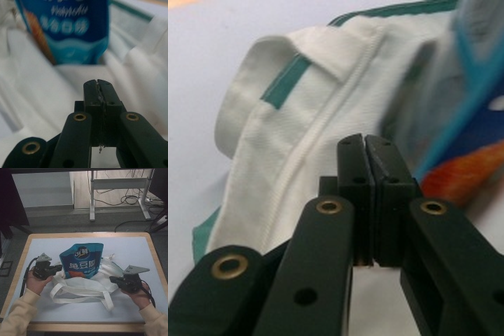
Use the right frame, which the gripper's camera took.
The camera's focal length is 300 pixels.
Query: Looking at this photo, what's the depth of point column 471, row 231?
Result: Its depth is about 67 millimeters.
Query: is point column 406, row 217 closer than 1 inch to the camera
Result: No
